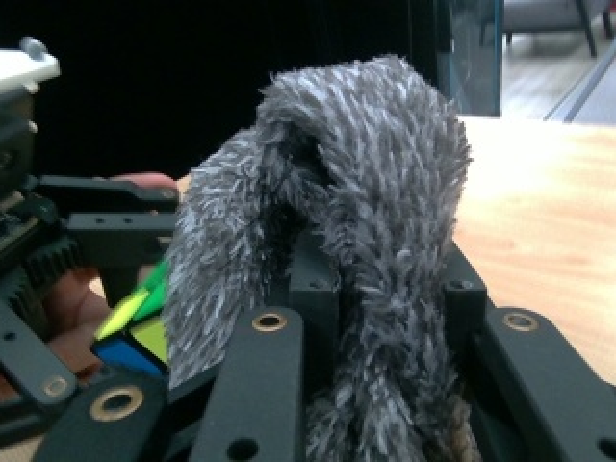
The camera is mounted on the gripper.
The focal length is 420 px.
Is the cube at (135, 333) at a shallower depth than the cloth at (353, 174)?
no
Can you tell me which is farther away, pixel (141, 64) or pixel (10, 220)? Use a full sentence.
Measured from the camera, the farther of pixel (141, 64) and pixel (10, 220) is pixel (141, 64).
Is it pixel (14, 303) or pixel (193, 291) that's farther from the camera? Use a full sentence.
For pixel (14, 303) versus pixel (193, 291), the deeper object is pixel (14, 303).
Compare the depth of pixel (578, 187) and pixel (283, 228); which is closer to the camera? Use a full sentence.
In the comparison between pixel (578, 187) and pixel (283, 228), the closer to the camera is pixel (283, 228).
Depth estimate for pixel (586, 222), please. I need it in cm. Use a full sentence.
The camera is separated from pixel (586, 222) by 30.8 cm.
